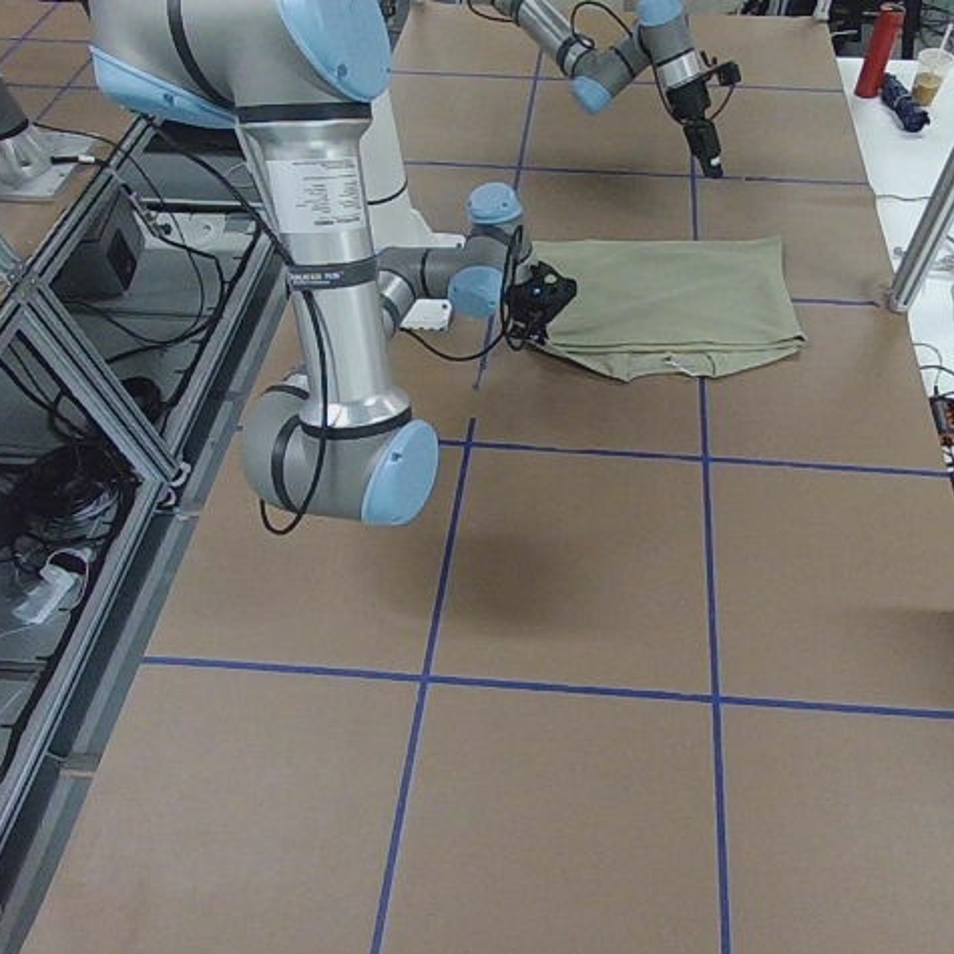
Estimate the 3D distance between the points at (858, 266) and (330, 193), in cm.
118.7
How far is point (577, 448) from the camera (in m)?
1.25
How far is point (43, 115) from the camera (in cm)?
185.8
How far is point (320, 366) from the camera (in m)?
0.73
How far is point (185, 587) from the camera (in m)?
1.10
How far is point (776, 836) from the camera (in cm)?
90.9
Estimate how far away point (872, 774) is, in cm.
95.0
